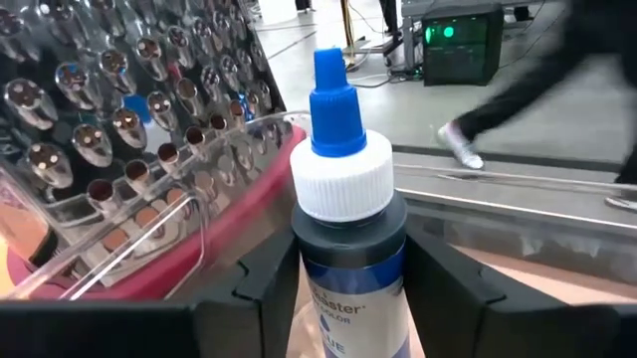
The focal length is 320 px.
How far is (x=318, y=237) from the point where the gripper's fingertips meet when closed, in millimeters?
28

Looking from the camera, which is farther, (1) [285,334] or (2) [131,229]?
(2) [131,229]

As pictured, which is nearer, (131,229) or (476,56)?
(131,229)

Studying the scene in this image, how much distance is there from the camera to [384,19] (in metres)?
3.360

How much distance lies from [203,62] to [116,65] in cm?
3.3

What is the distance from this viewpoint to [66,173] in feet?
0.337

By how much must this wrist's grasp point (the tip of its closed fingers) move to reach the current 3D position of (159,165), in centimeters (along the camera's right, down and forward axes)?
(-7.0, -2.4, 1.0)

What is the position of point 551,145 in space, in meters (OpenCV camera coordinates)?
(1.312, -0.199, 1.807)

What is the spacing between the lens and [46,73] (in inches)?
3.71

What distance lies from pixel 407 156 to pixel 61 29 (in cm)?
201.8

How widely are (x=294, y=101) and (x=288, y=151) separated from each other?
2.843 m

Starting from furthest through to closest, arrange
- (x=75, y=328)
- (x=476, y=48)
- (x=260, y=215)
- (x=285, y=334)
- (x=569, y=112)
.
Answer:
1. (x=476, y=48)
2. (x=569, y=112)
3. (x=260, y=215)
4. (x=285, y=334)
5. (x=75, y=328)

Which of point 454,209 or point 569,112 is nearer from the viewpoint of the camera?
point 454,209

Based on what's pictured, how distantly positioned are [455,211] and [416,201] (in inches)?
1.02

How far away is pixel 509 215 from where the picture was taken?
182 millimetres

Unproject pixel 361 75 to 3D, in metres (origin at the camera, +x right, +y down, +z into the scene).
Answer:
(0.437, -1.092, 3.329)

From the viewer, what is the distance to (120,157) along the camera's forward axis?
111mm

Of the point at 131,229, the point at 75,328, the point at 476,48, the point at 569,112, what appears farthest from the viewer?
the point at 476,48

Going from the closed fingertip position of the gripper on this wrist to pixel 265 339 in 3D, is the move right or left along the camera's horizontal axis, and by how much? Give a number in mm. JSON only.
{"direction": "left", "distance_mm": 22}

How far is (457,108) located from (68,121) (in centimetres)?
256.3

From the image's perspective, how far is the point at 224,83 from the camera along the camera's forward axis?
139mm

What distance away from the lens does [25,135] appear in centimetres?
9.5

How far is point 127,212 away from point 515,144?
216.9cm

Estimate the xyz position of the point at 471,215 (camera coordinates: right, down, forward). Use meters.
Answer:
(0.090, 0.021, 0.192)

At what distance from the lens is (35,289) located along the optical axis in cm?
12.5

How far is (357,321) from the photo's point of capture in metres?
0.092

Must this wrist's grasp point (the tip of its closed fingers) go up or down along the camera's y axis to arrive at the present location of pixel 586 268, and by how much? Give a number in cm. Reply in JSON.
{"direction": "down", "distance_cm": 2.7}
